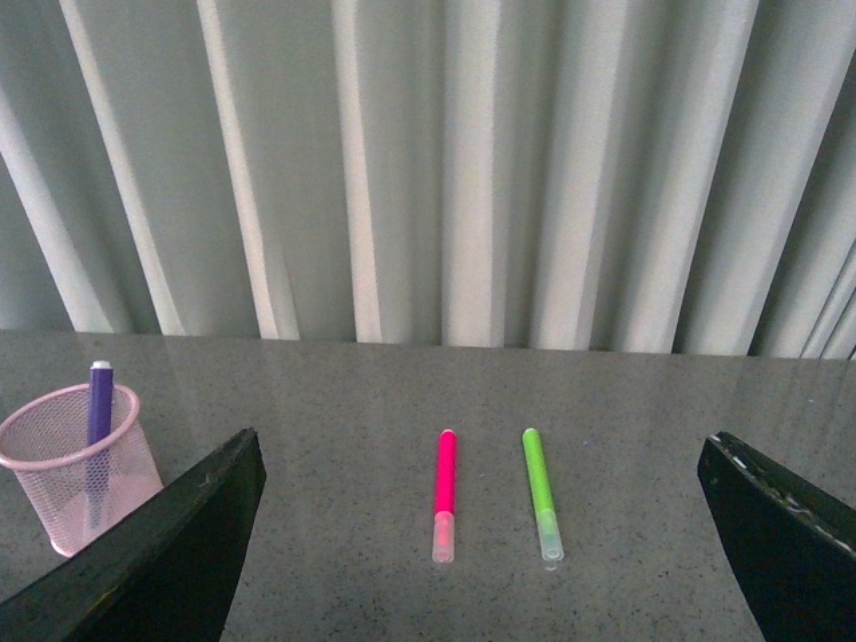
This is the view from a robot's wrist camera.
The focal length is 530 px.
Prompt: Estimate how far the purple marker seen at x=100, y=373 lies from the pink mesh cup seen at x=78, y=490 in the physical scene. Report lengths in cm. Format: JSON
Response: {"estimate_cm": 8.3}

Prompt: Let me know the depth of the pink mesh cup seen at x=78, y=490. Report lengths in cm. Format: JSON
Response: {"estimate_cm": 35.0}

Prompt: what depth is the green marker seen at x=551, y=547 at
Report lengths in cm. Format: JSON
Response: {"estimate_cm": 38.7}

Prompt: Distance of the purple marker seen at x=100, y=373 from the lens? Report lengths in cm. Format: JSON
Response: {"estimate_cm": 38.6}

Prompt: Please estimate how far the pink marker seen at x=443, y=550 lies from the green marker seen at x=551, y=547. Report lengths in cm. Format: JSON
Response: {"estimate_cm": 7.9}

